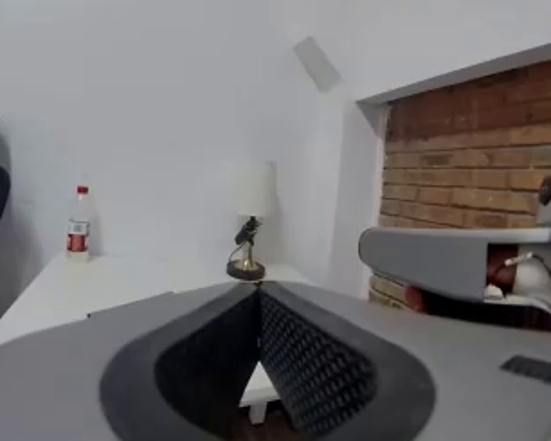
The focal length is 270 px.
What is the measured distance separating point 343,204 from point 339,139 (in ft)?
0.811

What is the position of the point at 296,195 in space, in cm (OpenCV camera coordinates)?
(8.5, -10.0, 110.8)

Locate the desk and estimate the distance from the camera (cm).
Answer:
(85, 290), 60.4 cm

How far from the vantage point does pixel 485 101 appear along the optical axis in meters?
0.660

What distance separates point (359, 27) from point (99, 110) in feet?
3.498

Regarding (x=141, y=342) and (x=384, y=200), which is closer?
(x=141, y=342)

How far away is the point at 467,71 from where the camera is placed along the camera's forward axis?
0.595m

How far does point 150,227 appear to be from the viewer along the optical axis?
0.898m

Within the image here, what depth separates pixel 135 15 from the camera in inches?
28.39

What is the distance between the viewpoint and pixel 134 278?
2.462 feet

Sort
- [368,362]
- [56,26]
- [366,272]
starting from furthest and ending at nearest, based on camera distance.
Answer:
[366,272] > [56,26] > [368,362]

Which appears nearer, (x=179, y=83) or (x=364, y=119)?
(x=179, y=83)

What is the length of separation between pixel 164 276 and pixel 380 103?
1.031 meters

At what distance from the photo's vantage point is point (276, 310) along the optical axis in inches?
4.09

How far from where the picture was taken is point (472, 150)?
0.719 m

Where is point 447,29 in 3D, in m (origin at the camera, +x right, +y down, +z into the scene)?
(0.526, -0.521, 0.593)

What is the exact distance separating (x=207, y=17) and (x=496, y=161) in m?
1.118

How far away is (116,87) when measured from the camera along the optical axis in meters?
0.757
